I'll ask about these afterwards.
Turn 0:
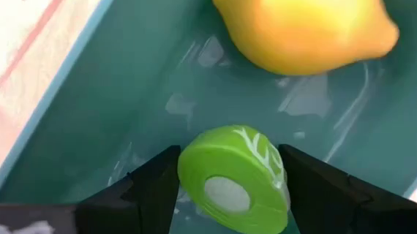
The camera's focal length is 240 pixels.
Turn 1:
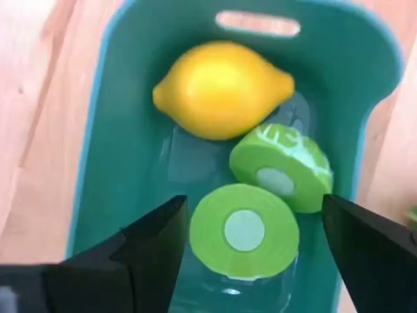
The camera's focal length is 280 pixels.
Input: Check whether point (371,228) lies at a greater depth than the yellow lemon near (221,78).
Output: No.
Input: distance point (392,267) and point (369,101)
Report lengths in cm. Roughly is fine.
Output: Best guess: 7 cm.
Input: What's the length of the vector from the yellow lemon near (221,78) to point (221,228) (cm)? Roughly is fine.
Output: Best guess: 6 cm.
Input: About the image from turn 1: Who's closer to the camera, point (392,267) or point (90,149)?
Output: Point (392,267) is closest.
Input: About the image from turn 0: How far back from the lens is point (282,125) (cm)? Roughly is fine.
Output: I'd say 11 cm.
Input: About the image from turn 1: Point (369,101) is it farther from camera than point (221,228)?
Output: No.
